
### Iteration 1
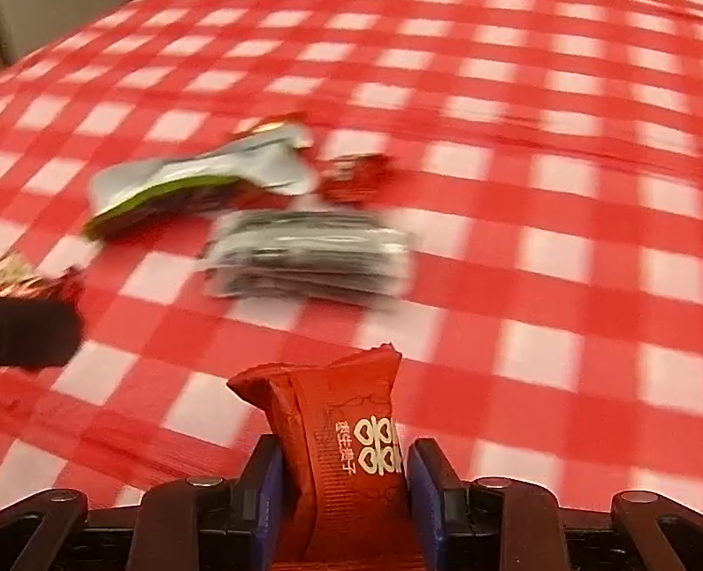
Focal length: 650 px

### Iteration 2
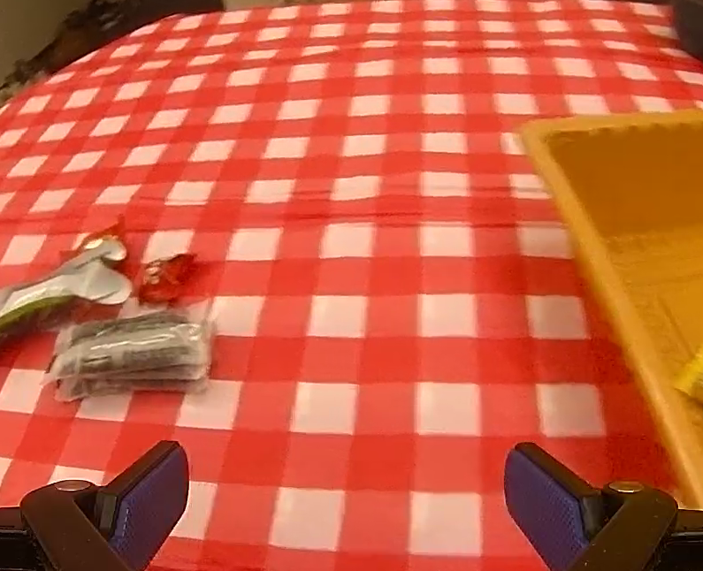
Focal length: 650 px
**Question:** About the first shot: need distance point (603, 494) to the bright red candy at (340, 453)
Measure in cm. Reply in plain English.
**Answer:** The distance separating point (603, 494) and the bright red candy at (340, 453) is roughly 11.2cm.

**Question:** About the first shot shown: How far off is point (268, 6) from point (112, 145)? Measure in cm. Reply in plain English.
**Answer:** A straight line from point (112, 145) to point (268, 6) would be 20.6cm long.

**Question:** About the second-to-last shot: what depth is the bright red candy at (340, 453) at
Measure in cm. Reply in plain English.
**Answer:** The bright red candy at (340, 453) is at a depth of 12.9cm.

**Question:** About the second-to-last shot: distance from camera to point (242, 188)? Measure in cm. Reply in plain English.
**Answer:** In camera coordinates, point (242, 188) has a depth of 30.5cm.

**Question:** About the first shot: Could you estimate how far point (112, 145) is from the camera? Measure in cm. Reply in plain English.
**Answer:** The image puts point (112, 145) at a depth of 36.3cm.

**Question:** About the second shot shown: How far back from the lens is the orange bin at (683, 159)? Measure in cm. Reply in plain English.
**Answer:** The camera is separated from the orange bin at (683, 159) by 32.9cm.

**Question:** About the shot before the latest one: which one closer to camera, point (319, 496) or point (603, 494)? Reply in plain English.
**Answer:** Between point (319, 496) and point (603, 494), the one closer to the camera is point (319, 496).

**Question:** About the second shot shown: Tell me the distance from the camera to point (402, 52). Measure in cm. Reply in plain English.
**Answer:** Along the camera's viewing axis, point (402, 52) is 53.9cm out.

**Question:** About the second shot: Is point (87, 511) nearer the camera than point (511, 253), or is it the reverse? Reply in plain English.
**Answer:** Between point (87, 511) and point (511, 253), the one that comes first in depth is point (87, 511).

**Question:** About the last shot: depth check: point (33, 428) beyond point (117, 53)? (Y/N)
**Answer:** N

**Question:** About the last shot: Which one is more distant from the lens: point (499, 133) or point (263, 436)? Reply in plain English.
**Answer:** Of point (499, 133) and point (263, 436), the more distant from the viewpoint is point (499, 133).

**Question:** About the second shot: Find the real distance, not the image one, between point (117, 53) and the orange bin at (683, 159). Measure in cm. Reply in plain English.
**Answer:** Point (117, 53) and the orange bin at (683, 159) are 55.9cm apart.

